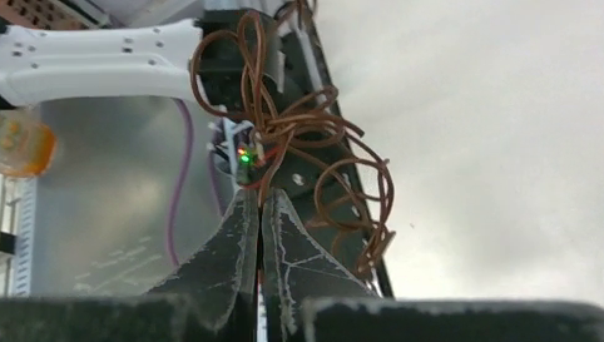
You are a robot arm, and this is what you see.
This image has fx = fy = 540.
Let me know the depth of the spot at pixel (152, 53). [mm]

approx. 461 millimetres

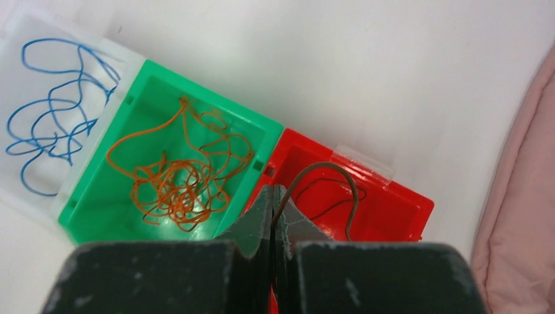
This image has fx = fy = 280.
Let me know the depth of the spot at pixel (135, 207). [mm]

approx. 277 millimetres

